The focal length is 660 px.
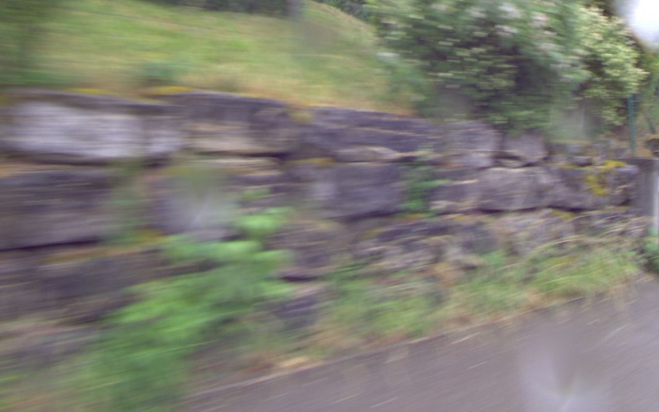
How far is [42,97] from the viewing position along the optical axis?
3.82m

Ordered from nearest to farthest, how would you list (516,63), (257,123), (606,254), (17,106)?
1. (17,106)
2. (257,123)
3. (516,63)
4. (606,254)

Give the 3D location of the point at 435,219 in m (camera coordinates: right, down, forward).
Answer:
(0.95, 0.11, 5.85)

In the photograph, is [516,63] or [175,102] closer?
[175,102]

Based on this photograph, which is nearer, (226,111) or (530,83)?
(226,111)

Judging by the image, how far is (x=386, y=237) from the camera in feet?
16.9

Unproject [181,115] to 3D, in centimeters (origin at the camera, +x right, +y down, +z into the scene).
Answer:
(-94, -57, 435)

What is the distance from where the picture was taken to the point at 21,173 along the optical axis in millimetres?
3725

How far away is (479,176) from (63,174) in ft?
12.4

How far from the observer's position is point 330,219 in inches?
200

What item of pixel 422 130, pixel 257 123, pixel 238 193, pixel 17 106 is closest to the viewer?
pixel 17 106

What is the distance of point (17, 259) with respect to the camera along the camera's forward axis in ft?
12.2

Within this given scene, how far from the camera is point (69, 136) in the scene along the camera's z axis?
13.0 ft

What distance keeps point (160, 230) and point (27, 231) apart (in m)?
0.77

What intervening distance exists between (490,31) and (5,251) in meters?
4.33

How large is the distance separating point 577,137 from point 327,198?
4170mm

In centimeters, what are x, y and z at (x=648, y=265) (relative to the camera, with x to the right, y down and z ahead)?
(382, 70, 771)

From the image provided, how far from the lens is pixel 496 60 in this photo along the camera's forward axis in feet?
19.9

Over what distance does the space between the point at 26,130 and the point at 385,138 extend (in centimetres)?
263

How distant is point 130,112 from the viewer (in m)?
4.15

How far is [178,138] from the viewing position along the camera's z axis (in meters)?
4.54

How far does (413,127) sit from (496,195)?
1.19 meters

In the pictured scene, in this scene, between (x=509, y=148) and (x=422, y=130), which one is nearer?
(x=422, y=130)
